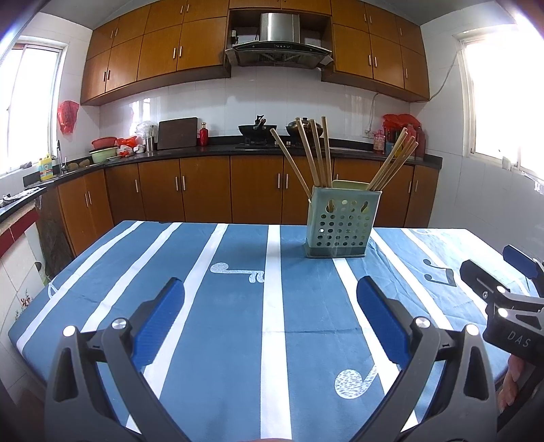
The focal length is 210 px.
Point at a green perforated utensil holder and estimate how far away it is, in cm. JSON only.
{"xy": [340, 212], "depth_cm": 35.8}
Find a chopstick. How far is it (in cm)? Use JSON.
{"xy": [323, 181], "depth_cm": 33.5}
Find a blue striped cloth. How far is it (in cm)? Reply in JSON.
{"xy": [271, 347], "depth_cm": 21.2}
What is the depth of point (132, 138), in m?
1.658
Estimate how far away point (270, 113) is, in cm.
177.2
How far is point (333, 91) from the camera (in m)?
1.702
